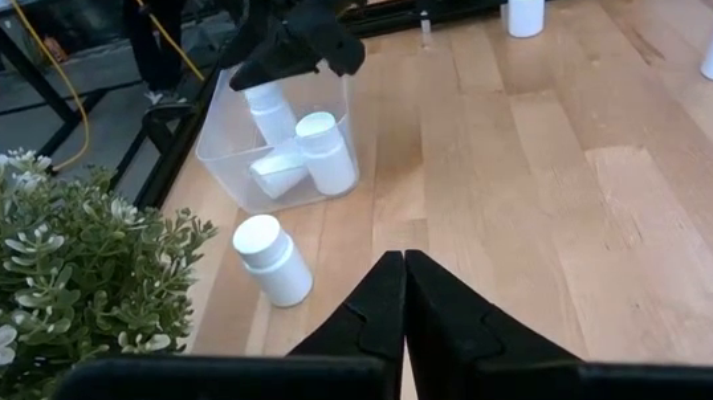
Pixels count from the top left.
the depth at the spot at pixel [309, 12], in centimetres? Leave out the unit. 32
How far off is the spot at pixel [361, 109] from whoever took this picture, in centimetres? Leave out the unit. 51
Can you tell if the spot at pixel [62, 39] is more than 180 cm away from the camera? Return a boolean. True
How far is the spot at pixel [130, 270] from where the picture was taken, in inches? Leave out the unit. 7
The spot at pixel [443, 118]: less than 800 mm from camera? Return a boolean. True
